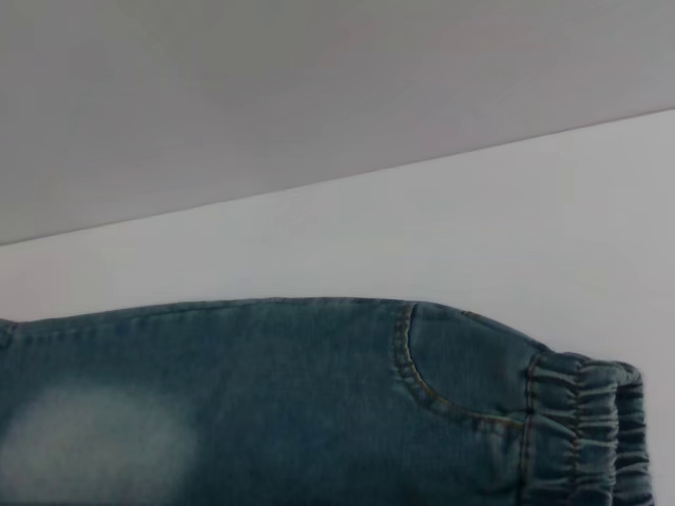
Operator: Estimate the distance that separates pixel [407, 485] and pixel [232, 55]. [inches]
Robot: 11.1 in
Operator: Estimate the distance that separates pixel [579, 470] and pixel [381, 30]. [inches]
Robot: 10.6 in
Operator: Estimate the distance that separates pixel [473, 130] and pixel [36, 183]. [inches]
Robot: 14.2 in
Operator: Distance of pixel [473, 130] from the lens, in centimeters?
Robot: 46.1 cm
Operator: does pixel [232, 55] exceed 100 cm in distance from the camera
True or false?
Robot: false
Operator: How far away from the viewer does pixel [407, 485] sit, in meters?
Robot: 0.332 m
